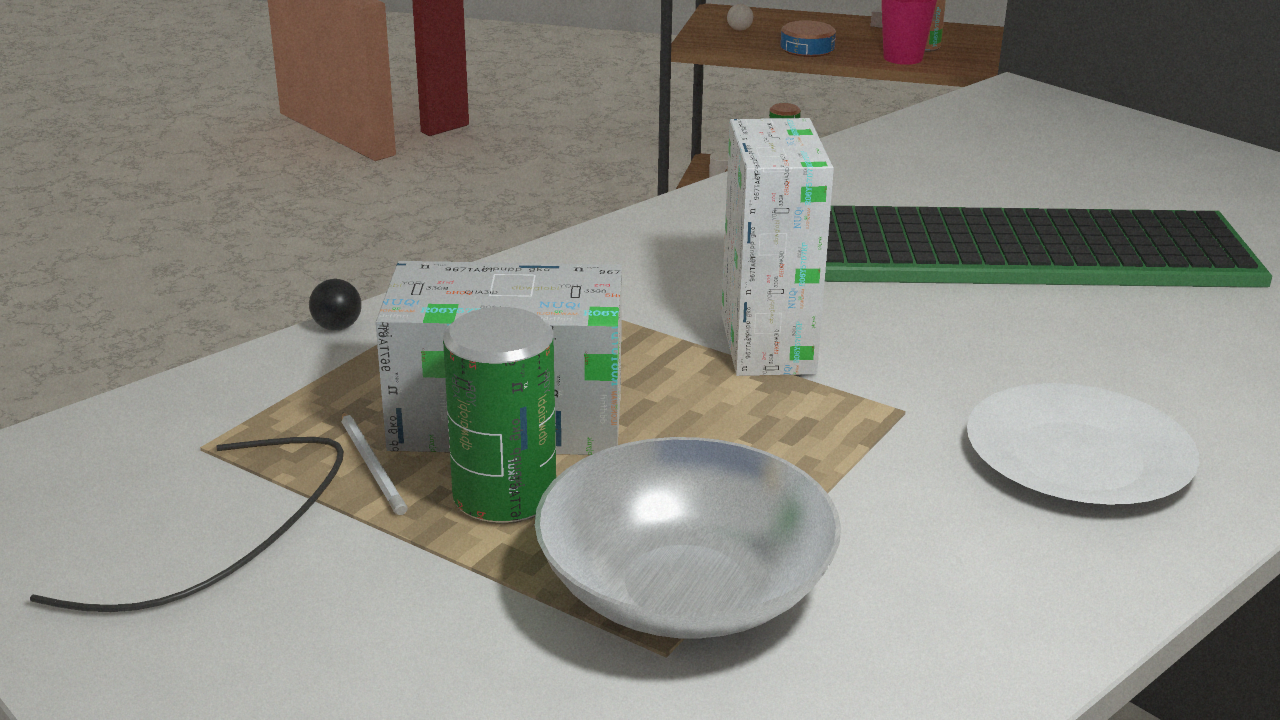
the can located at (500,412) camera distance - 88.4 cm.
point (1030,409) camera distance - 104.2 cm.
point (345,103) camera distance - 344.1 cm.
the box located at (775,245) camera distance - 104.2 cm.
